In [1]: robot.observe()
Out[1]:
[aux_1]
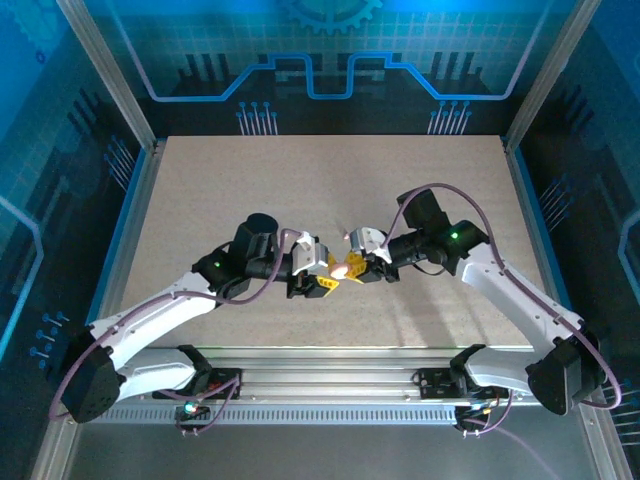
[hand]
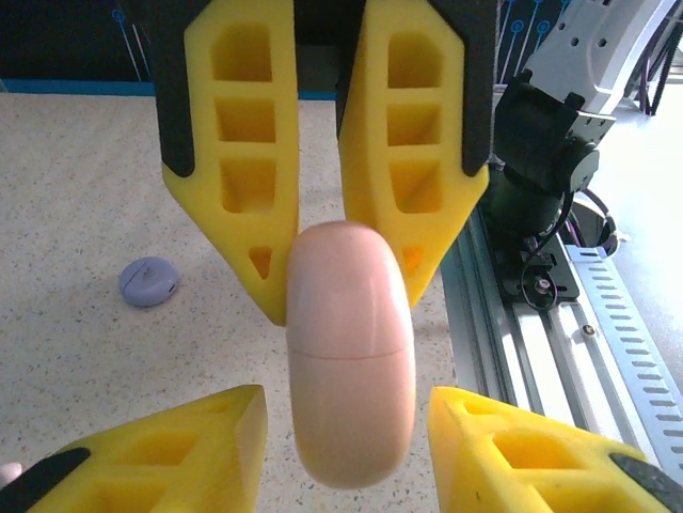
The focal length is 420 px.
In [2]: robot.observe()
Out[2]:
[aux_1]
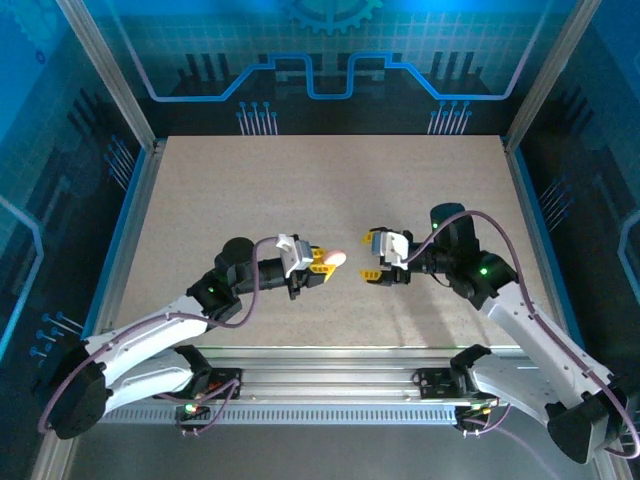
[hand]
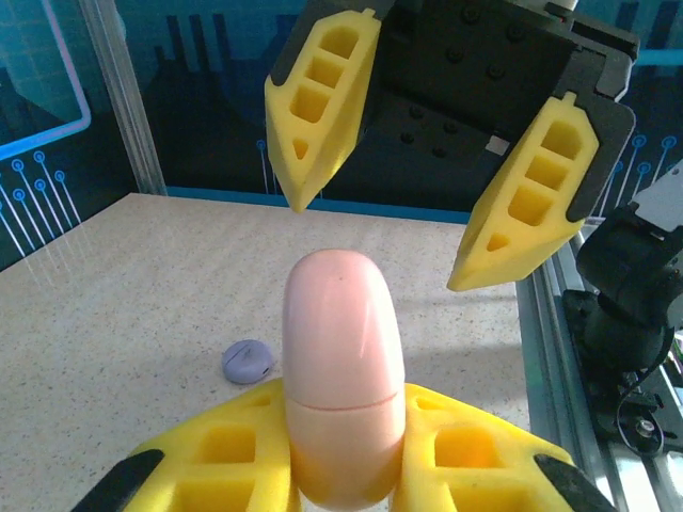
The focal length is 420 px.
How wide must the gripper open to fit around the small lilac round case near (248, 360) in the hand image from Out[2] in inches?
The small lilac round case near (248, 360) in the hand image from Out[2] has a width of 2.0 inches.
